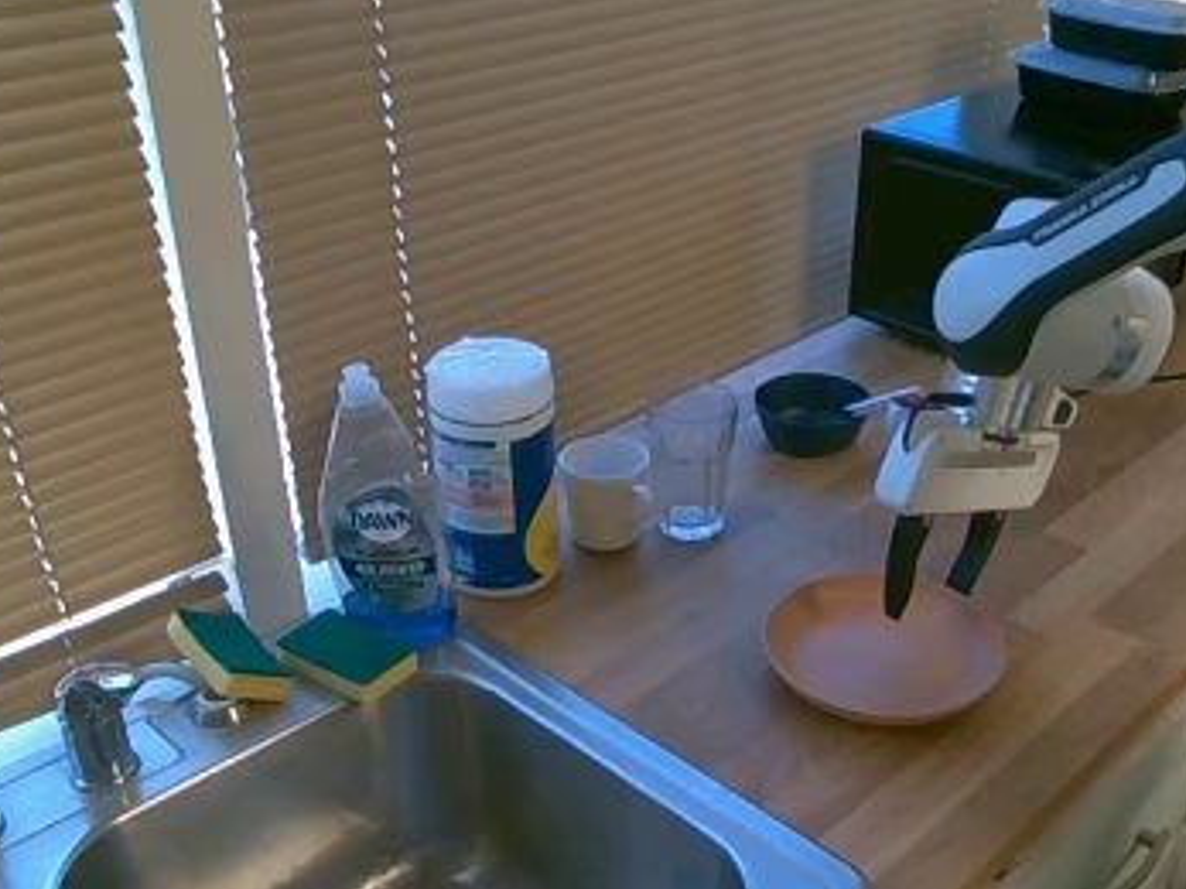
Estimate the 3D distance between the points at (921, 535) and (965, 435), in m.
0.087
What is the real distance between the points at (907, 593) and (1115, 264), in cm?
34.7
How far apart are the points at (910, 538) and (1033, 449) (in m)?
0.146
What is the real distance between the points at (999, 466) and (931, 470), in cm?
9.4
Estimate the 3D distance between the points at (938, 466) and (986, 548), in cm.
14.2
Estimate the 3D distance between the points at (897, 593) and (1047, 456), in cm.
18.0
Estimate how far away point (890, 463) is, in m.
1.060
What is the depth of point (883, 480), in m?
1.064
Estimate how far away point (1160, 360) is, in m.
0.976
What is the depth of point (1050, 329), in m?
0.930
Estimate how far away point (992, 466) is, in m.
1.112
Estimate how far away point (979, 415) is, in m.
1.069
